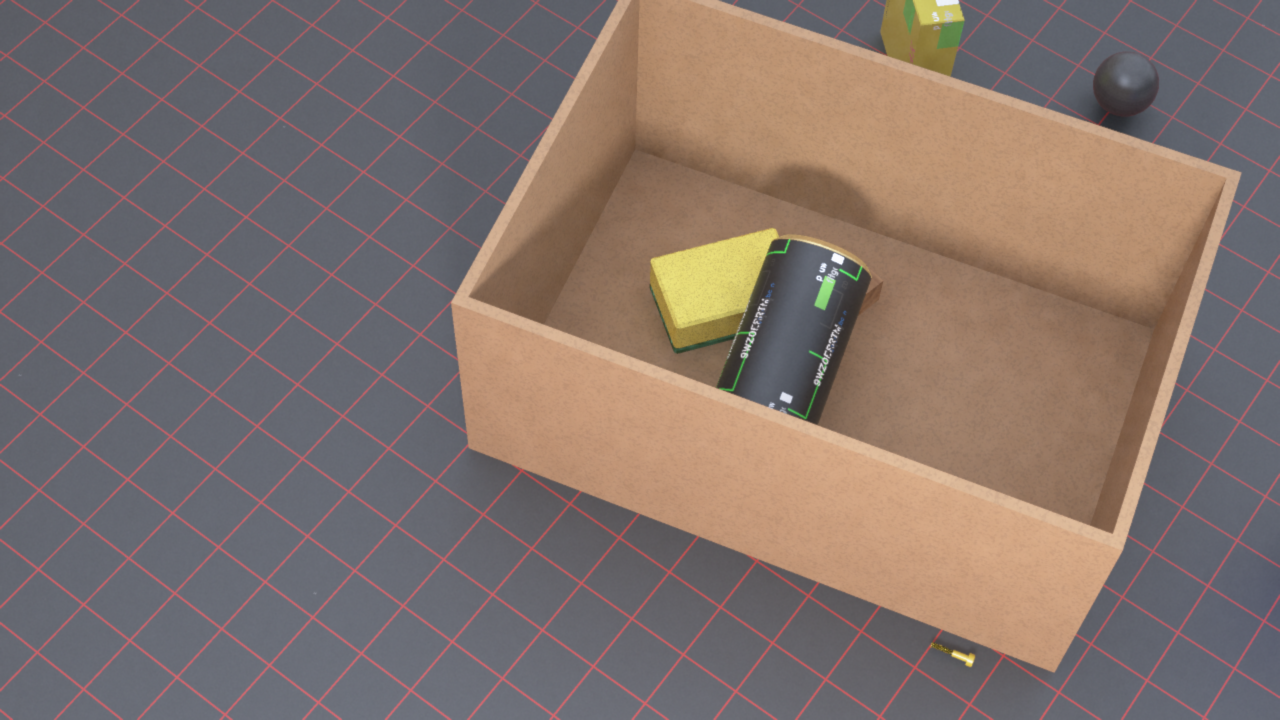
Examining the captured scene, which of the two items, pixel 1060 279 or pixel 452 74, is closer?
pixel 1060 279

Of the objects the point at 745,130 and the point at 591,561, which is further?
the point at 745,130

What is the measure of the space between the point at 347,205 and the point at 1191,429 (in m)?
0.570

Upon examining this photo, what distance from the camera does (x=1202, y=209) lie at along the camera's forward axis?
3.725 ft

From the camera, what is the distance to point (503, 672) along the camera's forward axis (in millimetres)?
1123

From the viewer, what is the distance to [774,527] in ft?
3.673

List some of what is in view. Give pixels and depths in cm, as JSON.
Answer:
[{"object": "can", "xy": [796, 326], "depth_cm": 114.6}, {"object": "box", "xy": [923, 32], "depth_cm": 127.3}]

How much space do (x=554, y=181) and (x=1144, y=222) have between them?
35.9 cm

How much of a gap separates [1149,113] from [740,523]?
452 millimetres

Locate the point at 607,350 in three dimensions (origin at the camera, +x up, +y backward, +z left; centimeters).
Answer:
(0.5, -103.8, 1.8)

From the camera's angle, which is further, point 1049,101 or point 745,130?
point 1049,101

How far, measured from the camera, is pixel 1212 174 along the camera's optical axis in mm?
1107

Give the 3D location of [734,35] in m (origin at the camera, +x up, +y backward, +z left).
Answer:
(0.199, -1.175, -0.058)

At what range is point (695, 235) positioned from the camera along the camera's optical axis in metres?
1.279

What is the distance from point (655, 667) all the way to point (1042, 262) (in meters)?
0.367

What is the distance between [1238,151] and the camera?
132.7 centimetres

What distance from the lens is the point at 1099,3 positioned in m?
1.393

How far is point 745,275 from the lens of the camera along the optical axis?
122.3 centimetres
